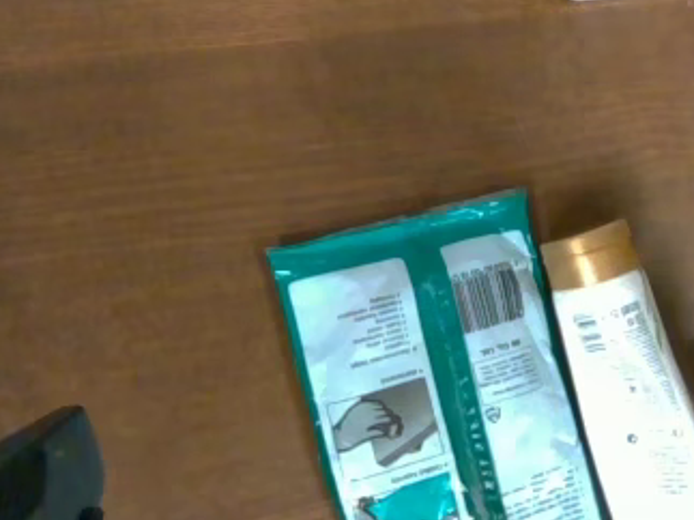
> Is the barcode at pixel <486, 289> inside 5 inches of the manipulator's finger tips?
nope
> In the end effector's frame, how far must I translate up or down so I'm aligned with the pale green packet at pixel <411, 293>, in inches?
down: 5 inches
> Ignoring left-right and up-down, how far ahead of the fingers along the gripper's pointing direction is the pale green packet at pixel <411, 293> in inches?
about 9 inches
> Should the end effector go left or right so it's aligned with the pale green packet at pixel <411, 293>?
left
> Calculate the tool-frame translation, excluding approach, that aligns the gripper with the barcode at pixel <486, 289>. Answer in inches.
right: 1 inch and down: 5 inches
